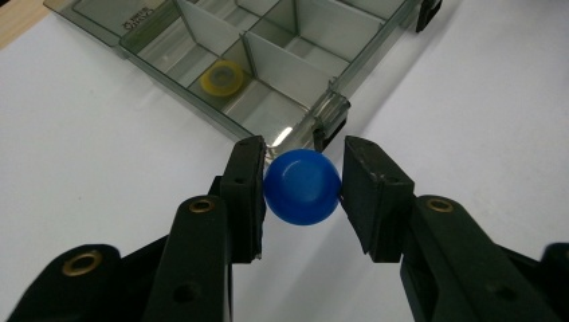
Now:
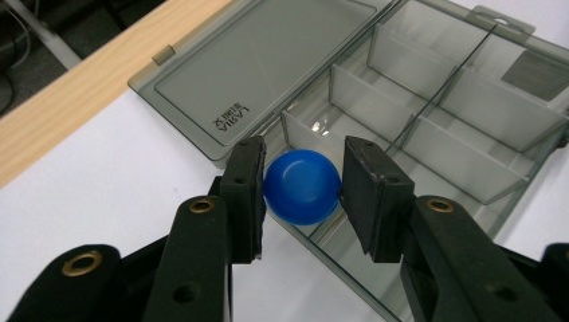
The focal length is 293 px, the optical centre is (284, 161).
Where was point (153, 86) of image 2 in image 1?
[71, 7]
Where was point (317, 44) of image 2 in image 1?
out of view
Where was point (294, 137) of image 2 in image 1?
[192, 26]
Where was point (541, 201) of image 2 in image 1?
[420, 62]
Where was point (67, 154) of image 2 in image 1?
out of view
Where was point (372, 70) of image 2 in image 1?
out of view
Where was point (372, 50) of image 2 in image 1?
out of view
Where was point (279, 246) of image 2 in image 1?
[182, 123]
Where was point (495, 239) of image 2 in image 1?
[377, 96]
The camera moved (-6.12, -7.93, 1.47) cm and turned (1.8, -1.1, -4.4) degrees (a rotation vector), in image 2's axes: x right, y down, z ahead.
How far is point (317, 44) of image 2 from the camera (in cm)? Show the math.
Same point in image 1: out of view, so can't triangulate
Depth by eye ~ 25.4 cm
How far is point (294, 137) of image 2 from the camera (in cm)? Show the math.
Same point in image 1: (192, 26)
Lens distortion: small
Without the rotation = (192, 26) rotated by (-1.8, 1.1, 4.4) degrees = (209, 31)
Parallax in y = 31 - 137 = -106 px
Pixels from centre = 31 - 161 = -130 px
Depth = (focal length * move down - pixels from centre * move ahead) / parallax = (293 * (-7.93) - (-130) * 1.47) / (-106) = (-2323.49 - (-191.1)) / (-106) = -2132.39 / (-106) = 20.1 cm
